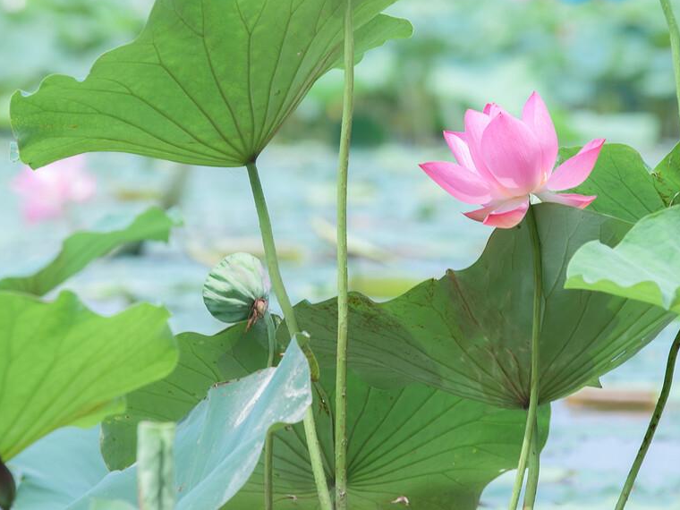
Question: Find out if the green lotus seed pod at column 236, row 289 is farther than 4 feet from the camera
True or false?
Answer: true

Question: Depth to the large green lotus leaf at column 213, row 62, please. (Unit: feet) Roughly is fine.
Answer: 6

Question: In the actual world, the pink lotus flower at column 510, row 163 is how far from the large green lotus leaf at column 213, row 62 in feet? Roughly is fine.
Answer: 1

Question: Need the farther of pixel column 143, row 55 and pixel column 101, row 331 from the camera.
Answer: pixel column 143, row 55

Question: Distance of pixel column 361, row 402 from the lens in feet? Roughly is fine.
Answer: 6

